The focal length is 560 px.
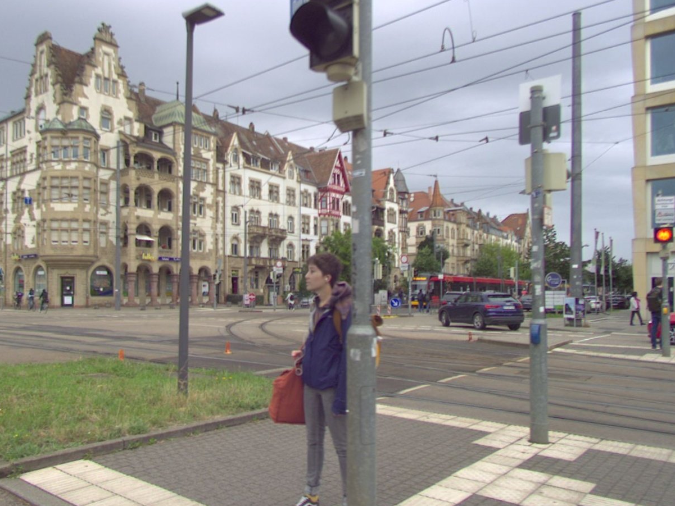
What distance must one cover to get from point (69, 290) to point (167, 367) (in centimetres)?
4077

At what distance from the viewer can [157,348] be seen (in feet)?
48.3

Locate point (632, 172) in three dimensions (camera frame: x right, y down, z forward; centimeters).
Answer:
(1530, -406, 3265)

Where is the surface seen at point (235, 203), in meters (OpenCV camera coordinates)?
(-11.75, -5.55, 63.73)

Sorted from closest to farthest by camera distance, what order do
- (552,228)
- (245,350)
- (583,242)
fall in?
(245,350) → (583,242) → (552,228)

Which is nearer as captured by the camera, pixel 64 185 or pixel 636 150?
pixel 636 150

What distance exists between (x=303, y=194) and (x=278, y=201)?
18.0 feet

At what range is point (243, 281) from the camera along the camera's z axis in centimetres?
6421

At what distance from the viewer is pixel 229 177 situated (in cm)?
6287

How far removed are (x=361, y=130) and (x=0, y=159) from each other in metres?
61.1

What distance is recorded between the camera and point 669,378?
11249mm

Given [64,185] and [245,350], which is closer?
[245,350]

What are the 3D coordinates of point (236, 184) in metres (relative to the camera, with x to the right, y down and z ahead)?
(-11.74, -7.68, 63.89)

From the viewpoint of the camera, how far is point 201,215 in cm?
5675

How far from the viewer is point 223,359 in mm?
12773

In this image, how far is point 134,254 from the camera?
4911 cm

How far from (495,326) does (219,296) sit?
139ft

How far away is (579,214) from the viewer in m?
26.1

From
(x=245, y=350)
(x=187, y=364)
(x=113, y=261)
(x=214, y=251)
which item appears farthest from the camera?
(x=214, y=251)

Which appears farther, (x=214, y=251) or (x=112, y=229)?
(x=214, y=251)

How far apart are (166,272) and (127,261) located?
6.00 meters

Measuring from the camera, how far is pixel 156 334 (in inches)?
786

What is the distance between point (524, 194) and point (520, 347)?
2469 centimetres
